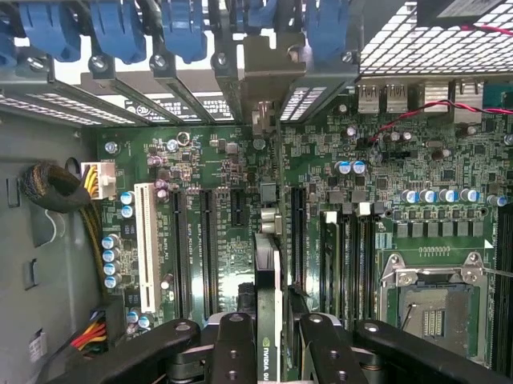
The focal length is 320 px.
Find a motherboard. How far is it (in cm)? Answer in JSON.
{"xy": [381, 224], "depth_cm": 21.7}
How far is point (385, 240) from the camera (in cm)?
21.8
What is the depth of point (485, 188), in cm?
21.6
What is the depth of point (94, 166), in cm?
19.1
